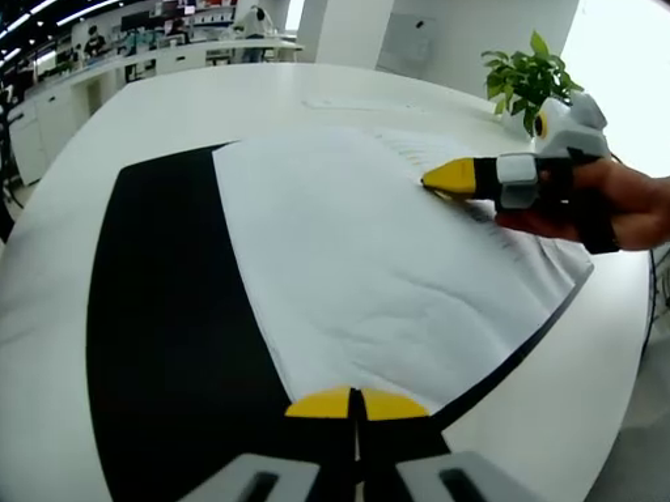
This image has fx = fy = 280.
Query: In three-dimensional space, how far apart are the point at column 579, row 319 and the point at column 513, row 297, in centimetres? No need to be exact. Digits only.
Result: 10
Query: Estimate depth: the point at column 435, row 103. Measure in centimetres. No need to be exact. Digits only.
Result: 65
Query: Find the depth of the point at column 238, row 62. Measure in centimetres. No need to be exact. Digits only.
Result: 346
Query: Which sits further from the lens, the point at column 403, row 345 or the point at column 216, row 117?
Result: point at column 216, row 117
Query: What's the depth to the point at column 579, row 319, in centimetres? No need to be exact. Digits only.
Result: 17
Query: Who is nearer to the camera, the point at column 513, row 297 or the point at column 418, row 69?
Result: point at column 513, row 297
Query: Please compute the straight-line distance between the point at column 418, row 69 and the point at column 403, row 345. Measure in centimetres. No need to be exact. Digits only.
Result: 341
